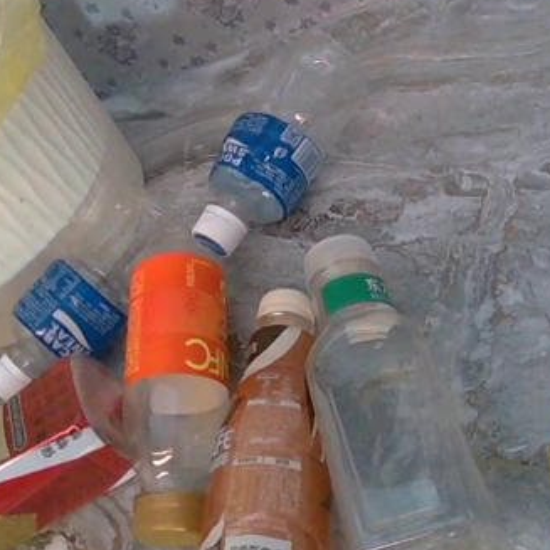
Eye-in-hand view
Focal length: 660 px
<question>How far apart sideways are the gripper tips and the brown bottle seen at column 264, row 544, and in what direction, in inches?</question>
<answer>Right: 0.6 in.</answer>
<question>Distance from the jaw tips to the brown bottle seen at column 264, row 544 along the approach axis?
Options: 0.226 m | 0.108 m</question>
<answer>0.108 m</answer>
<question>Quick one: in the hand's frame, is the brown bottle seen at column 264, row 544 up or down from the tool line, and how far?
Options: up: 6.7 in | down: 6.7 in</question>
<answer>down: 6.7 in</answer>
